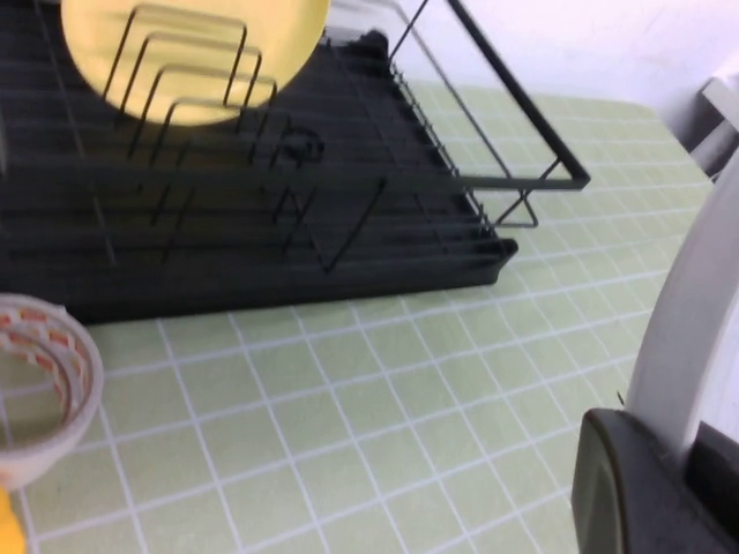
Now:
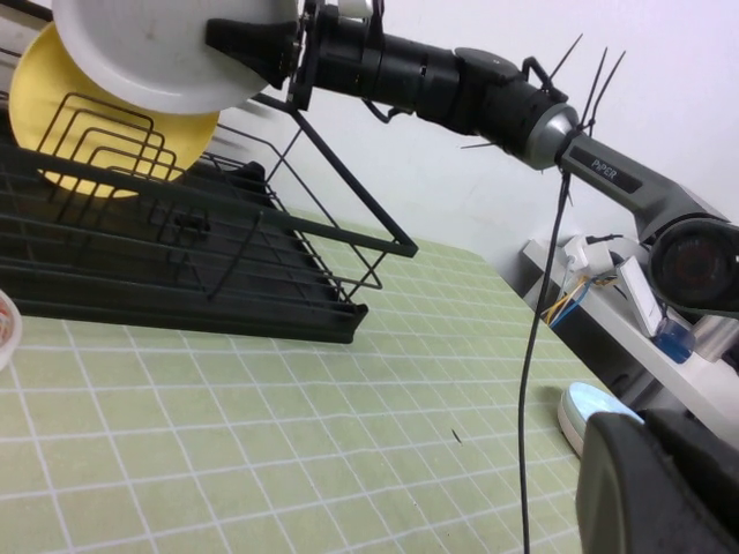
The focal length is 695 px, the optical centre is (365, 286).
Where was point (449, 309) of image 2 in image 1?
[613, 205]
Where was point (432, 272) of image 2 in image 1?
[591, 149]
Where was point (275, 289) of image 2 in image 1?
[403, 226]
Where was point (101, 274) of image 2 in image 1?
[198, 250]
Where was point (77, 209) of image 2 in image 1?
[172, 152]
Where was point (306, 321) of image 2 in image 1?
[442, 271]
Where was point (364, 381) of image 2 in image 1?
[511, 340]
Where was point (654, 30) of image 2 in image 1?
out of view
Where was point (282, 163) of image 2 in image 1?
[410, 33]
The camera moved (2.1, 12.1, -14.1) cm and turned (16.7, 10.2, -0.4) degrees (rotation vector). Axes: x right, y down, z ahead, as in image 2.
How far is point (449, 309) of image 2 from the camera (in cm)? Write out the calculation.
Match in image 1: (613, 205)
Lens distortion: small
Corrected for the turn = (613, 205) rotated by (-16.7, -10.2, 0.4) degrees = (481, 410)
Disparity in y = 410 - 309 = 101 px
Pixels from centre = 410 - 286 = 124 px
Depth = (focal length × move down - pixels from centre × move ahead) / disparity = (695 × 12.1 - 124 × (-14.1)) / 101 = (8409.5 - (-1748.4)) / 101 = 10157.9 / 101 = 100.6 cm
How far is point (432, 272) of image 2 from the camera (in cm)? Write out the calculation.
Match in image 1: (591, 149)
Lens distortion: small
Corrected for the turn = (591, 149) rotated by (-16.7, -10.2, 0.4) degrees = (458, 356)
Disparity in y = 356 - 272 = 84 px
Pixels from centre = 356 - 286 = 70 px
Depth = (focal length × move down - pixels from centre × move ahead) / disparity = (695 × 12.1 - 70 × (-14.1)) / 84 = (8409.5 - (-987)) / 84 = 9396.5 / 84 = 111.9 cm
